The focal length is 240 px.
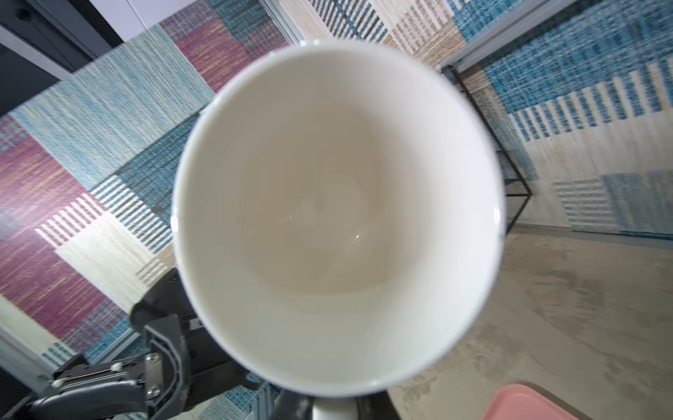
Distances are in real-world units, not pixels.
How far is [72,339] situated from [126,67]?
66.0cm

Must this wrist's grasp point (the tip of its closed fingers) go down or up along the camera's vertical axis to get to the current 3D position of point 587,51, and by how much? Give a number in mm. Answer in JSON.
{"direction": "up", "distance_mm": 242}

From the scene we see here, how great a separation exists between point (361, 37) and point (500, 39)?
0.31 metres

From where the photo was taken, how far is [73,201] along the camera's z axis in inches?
22.96

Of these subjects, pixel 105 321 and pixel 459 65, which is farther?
pixel 105 321

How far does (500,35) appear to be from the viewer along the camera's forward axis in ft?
1.16

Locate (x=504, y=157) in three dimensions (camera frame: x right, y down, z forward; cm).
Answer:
(35.1, -9.4, 48.2)

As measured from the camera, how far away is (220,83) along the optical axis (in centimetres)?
68.1

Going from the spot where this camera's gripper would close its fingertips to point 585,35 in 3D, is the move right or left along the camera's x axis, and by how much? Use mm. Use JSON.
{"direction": "right", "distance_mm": 325}

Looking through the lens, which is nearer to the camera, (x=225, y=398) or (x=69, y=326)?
(x=69, y=326)

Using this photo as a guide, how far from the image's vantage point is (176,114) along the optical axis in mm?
647

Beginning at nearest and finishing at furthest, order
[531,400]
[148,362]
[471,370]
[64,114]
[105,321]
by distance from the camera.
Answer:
[148,362] < [531,400] < [471,370] < [64,114] < [105,321]

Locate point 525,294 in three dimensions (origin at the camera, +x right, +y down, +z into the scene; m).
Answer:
(0.353, 0.150, 0.430)

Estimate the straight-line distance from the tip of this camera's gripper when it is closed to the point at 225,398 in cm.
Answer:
84.5

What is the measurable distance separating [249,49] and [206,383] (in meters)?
0.78

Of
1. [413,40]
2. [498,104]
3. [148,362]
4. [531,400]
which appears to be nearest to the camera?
[148,362]

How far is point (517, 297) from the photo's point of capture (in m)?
0.44

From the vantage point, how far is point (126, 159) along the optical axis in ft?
2.01

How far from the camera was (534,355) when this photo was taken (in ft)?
1.17

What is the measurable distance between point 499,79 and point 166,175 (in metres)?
0.79

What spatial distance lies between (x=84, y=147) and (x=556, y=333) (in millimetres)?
1034

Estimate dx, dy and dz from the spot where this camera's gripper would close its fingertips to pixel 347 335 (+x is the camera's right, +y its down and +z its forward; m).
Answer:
(0.006, -0.012, -0.019)

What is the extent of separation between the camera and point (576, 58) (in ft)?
1.06

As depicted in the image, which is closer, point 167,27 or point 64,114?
point 64,114

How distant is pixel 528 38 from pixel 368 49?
44.8 centimetres

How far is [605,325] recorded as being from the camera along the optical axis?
33.0 centimetres

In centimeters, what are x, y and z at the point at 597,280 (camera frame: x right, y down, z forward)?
(41.8, 11.0, 37.3)
